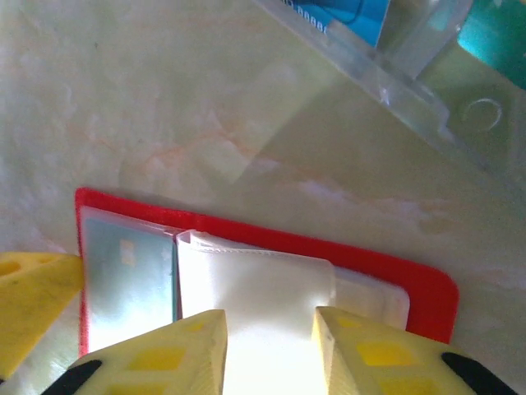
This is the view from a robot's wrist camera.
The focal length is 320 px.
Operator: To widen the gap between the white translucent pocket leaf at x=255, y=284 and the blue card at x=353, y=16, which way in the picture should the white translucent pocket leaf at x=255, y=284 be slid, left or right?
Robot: Left.
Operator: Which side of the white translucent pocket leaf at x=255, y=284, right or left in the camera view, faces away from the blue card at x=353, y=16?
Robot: Left.
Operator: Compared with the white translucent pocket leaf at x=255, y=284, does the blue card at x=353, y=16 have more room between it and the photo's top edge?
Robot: No.
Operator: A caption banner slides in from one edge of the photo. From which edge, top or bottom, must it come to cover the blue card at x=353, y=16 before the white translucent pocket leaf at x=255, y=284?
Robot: Top.
